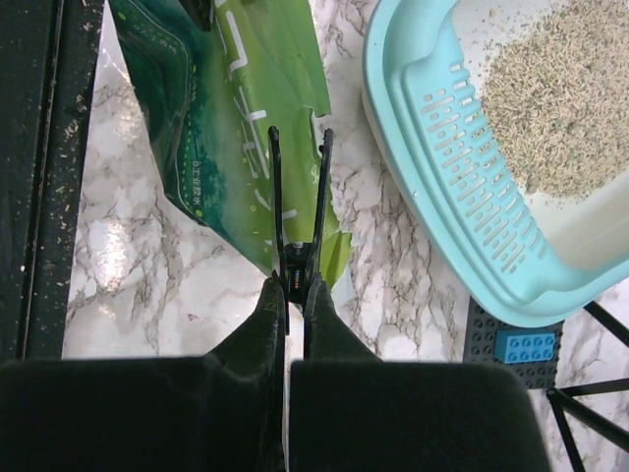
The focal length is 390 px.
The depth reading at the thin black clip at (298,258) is six inches.
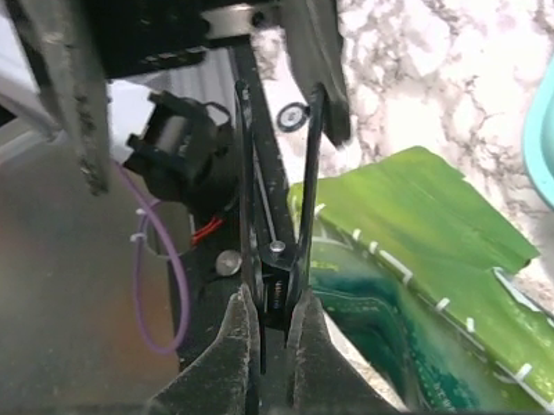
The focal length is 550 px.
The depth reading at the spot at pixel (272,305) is five inches.
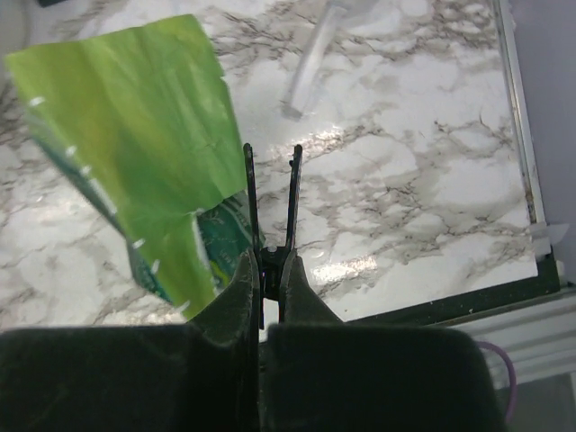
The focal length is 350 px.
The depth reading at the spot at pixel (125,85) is eight inches.
